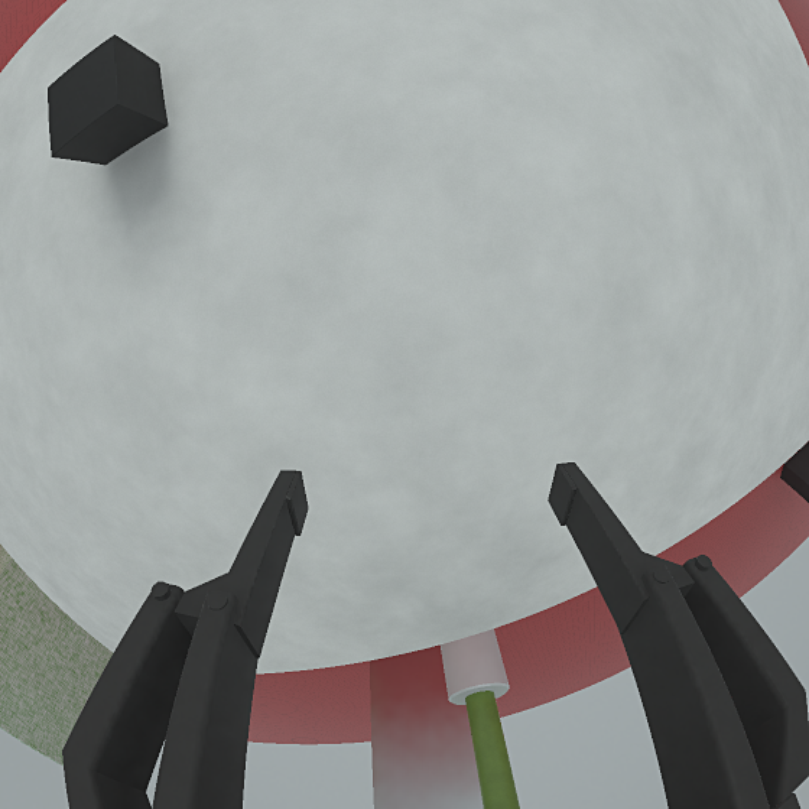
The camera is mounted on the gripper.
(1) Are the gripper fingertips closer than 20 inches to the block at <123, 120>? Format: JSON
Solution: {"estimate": true}
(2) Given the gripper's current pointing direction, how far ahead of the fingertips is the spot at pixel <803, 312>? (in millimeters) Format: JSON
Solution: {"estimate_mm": 127}
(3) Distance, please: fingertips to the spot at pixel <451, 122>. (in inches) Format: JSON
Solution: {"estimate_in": 7.2}
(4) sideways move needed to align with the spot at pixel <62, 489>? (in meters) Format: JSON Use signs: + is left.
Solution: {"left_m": 0.334}
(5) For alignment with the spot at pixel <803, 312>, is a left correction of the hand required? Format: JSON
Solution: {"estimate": false}
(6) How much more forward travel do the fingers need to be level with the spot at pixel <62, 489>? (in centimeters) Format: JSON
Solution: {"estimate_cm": 9.4}
